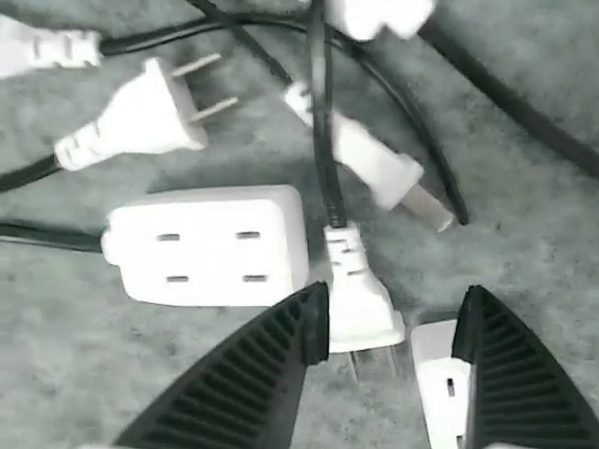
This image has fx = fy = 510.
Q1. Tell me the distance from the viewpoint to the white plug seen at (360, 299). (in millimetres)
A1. 157 millimetres

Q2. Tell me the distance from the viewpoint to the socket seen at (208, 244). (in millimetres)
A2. 142 millimetres

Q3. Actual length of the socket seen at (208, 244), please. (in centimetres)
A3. 5.7 centimetres

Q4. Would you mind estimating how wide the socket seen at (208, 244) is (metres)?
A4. 0.034 metres

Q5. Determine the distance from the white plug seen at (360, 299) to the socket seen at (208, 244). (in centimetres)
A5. 4.8 centimetres

